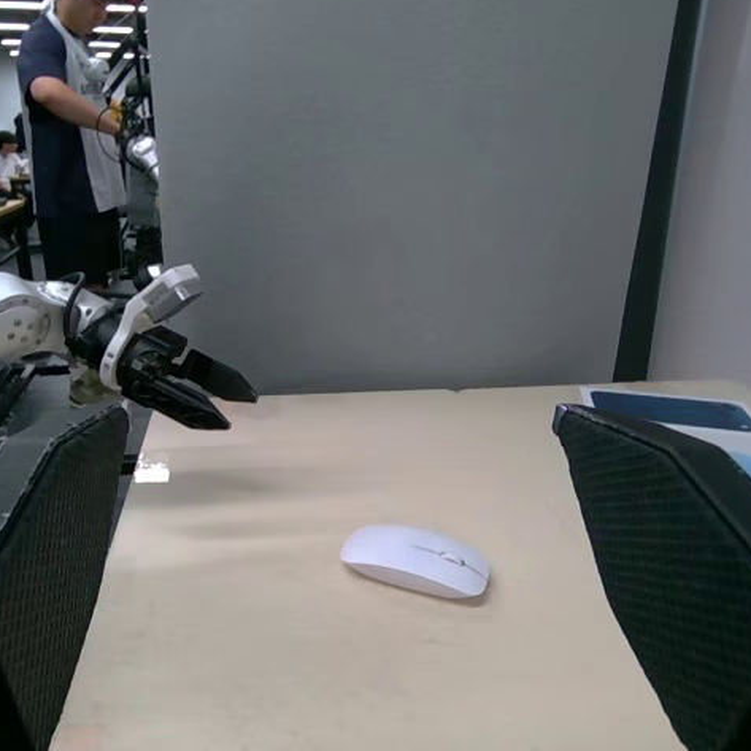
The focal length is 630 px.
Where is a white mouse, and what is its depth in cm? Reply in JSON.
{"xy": [424, 561], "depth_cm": 45.7}
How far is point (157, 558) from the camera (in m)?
0.474
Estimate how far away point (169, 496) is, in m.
0.542
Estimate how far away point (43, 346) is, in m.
0.499
